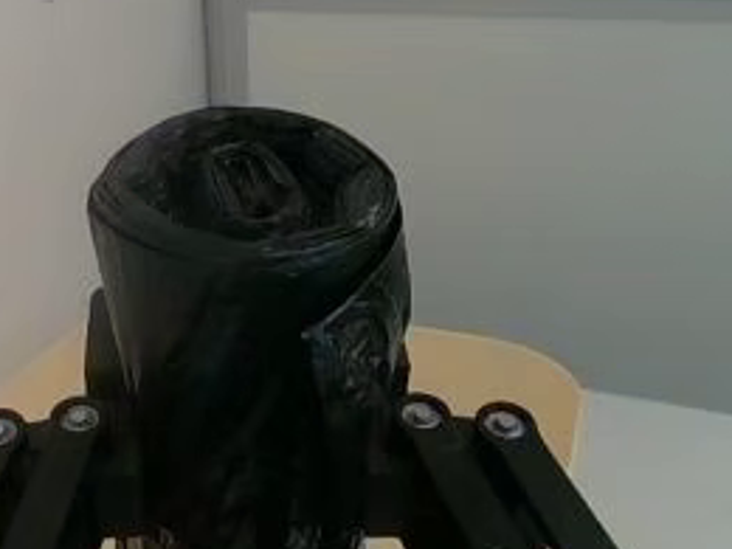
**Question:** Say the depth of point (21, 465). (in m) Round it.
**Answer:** Approximately 0.15 m.

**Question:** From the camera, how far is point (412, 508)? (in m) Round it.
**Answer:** That's 0.16 m.

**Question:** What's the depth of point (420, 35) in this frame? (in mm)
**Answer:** Looks like 750 mm.

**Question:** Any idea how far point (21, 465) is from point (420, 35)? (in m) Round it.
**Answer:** That's roughly 0.63 m.

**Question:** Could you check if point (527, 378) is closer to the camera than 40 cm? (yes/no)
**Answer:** no

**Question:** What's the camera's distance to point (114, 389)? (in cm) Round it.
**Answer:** Somewhere near 16 cm.

